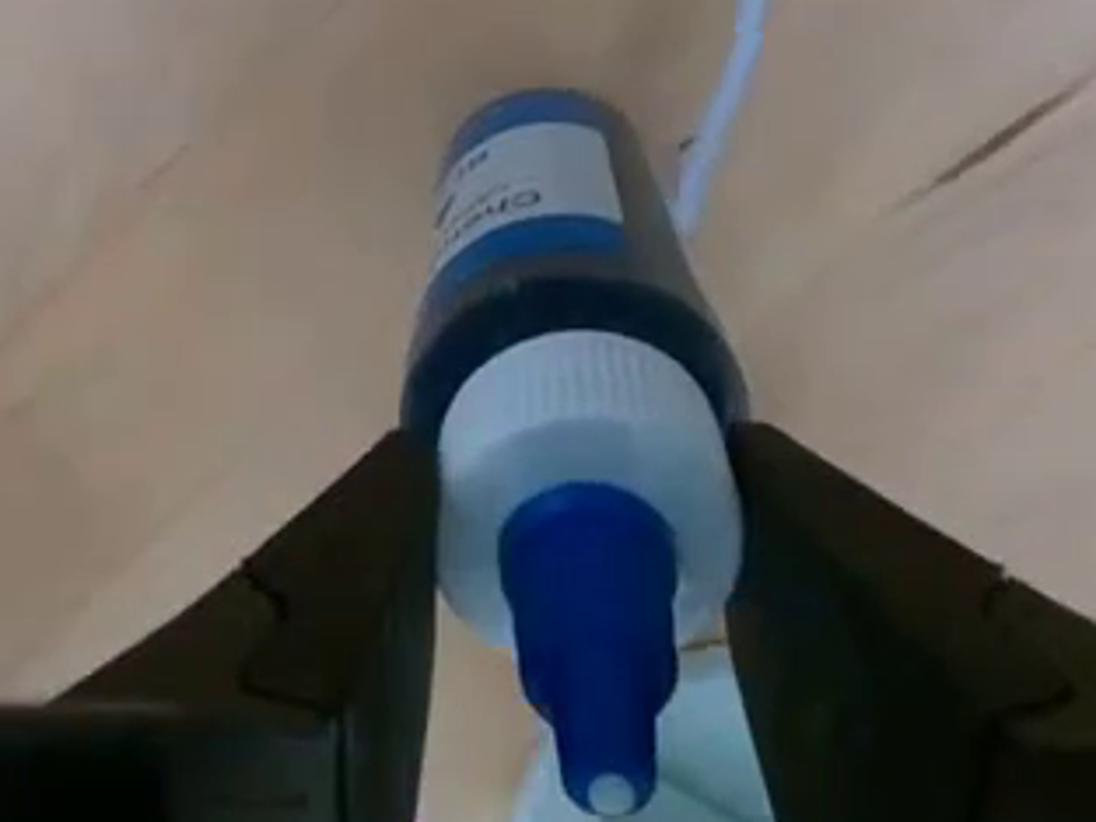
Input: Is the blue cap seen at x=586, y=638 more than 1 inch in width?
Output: no
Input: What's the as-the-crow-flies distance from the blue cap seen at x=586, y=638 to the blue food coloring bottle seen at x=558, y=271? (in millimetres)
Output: 38 millimetres
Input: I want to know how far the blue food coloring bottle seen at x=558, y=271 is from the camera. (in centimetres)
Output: 10.8 centimetres
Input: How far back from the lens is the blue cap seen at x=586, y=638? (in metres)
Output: 0.081 metres
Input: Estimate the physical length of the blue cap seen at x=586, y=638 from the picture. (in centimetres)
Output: 2.4 centimetres
